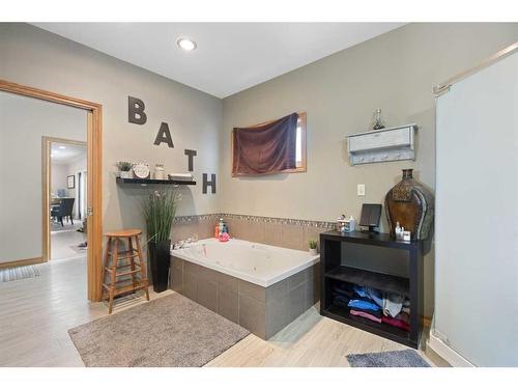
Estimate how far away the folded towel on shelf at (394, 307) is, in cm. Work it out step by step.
Opposite edges: (393, 293), (393, 317)
Real size ≈ 19.9 cm
Size in the image = 317 − 293 = 24 px
Focal length ≈ 230 px
Distance from the camera = focal length × real size / size in the image = 230 × 19.9 / 24 = 190.7 cm
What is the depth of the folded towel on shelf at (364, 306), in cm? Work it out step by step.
Opposite edges: (348, 303), (380, 307)
Real size ≈ 28.4 cm
Size in the image = √((380 − 348)² + (307 − 303)²) = 32 px
Distance from the camera = focal length × real size / size in the image = 230 × 28.4 / 32 = 204.1 cm
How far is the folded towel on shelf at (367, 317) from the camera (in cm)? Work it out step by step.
Opposite edges: (349, 310), (381, 320)
Real size ≈ 28.8 cm
Size in the image = √((381 − 349)² + (320 − 310)²) = 34 px
Distance from the camera = focal length × real size / size in the image = 230 × 28.8 / 34 = 194.8 cm
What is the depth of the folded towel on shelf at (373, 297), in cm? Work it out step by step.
Opposite edges: (364, 287), (383, 302)
Real size ≈ 21.2 cm
Size in the image = √((383 − 364)² + (302 − 287)²) = 24 px
Distance from the camera = focal length × real size / size in the image = 230 × 21.2 / 24 = 203.2 cm
